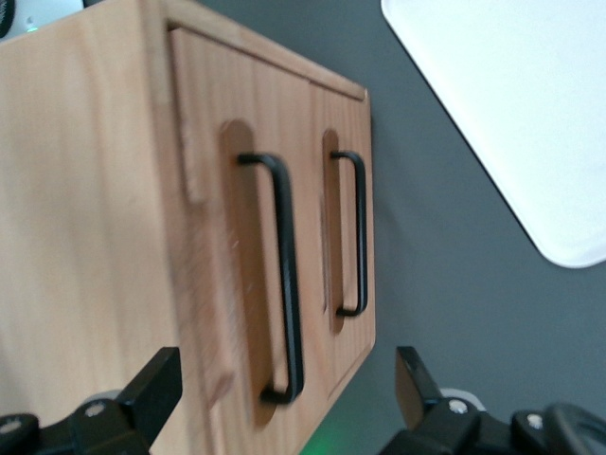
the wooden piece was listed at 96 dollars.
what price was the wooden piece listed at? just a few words 96 dollars
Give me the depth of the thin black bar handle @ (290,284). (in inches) 9.1 in
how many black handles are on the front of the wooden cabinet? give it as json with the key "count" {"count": 2}
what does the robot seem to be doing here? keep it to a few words probably reaching to open a cabinet
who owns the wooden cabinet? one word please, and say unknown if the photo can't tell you unknown
